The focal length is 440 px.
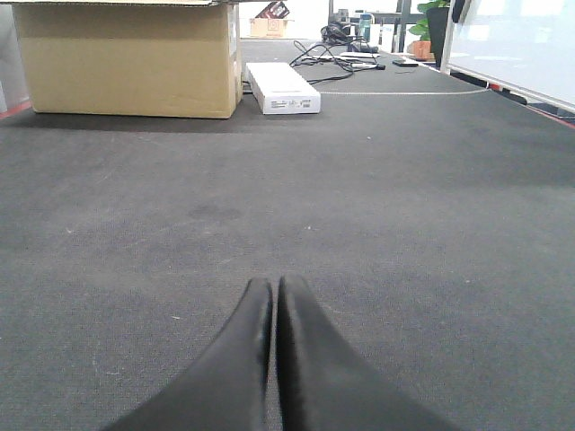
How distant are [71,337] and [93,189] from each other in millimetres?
320

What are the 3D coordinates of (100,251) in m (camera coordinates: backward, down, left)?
(-0.481, 0.061, 0.190)

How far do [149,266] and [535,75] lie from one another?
1169 mm

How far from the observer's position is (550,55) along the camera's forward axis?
3.698ft

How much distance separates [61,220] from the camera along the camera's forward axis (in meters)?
0.55

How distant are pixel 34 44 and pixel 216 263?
2.542ft

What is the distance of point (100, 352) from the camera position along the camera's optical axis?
344 mm

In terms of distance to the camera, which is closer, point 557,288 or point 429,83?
point 557,288

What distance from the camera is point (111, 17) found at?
923mm

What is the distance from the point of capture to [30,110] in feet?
3.56

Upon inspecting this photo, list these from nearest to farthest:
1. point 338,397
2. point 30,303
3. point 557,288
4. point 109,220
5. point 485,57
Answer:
point 338,397
point 30,303
point 557,288
point 109,220
point 485,57

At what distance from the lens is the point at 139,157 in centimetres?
77.2

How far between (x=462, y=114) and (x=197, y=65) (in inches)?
25.34

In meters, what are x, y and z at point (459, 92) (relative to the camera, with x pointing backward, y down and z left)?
(-1.337, -0.307, -0.549)

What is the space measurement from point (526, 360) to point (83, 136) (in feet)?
2.72

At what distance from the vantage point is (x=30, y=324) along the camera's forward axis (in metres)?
0.37

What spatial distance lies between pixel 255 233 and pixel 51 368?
0.25 meters

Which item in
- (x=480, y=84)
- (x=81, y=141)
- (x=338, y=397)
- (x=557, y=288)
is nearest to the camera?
(x=338, y=397)

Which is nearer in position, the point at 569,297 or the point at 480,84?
the point at 569,297

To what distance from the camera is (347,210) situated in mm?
584

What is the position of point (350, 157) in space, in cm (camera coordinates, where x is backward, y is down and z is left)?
(-78.4, -6.7, -13.2)

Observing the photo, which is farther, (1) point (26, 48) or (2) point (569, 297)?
(1) point (26, 48)

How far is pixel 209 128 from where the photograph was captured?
0.96 meters
